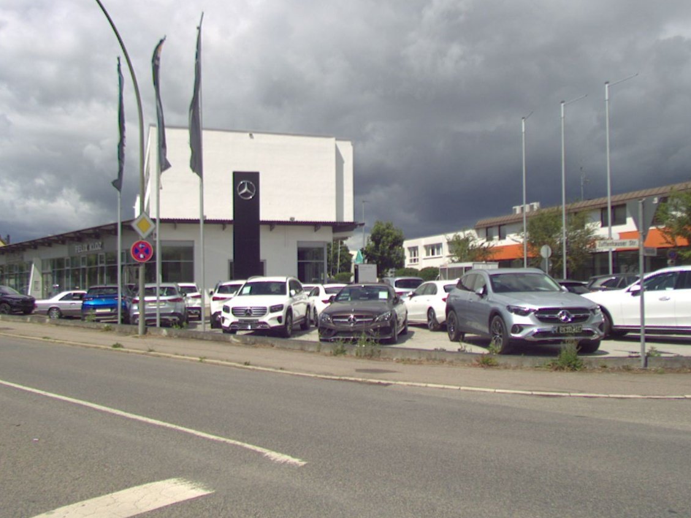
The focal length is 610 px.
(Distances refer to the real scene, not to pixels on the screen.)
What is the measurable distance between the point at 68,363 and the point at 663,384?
1051cm

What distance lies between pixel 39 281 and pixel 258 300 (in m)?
44.7

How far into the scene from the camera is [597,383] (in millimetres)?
9348

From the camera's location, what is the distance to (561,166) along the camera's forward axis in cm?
2678

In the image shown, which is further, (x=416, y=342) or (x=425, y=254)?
(x=425, y=254)

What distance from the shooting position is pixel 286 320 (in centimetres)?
1609

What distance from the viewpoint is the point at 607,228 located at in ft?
152

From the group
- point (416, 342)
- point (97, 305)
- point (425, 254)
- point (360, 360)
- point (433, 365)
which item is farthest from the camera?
point (425, 254)

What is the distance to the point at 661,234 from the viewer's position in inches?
1578

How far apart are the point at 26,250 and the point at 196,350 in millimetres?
46660

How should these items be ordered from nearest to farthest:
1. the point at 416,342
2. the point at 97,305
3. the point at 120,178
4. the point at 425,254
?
1. the point at 416,342
2. the point at 120,178
3. the point at 97,305
4. the point at 425,254

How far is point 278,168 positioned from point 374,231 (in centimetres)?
771

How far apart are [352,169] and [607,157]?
67.0ft

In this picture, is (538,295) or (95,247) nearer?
(538,295)

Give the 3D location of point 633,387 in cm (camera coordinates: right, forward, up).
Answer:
(412, 899, -179)

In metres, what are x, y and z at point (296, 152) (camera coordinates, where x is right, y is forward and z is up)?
(-3.28, 40.27, 6.83)

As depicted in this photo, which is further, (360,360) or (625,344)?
(625,344)

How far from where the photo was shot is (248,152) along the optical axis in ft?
129

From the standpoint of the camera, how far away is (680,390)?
8.81m

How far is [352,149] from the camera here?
138 feet

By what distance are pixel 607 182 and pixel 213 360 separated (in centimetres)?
1834

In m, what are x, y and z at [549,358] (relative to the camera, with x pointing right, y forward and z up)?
(3.51, 10.76, -1.68)

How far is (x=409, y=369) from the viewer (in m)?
10.9
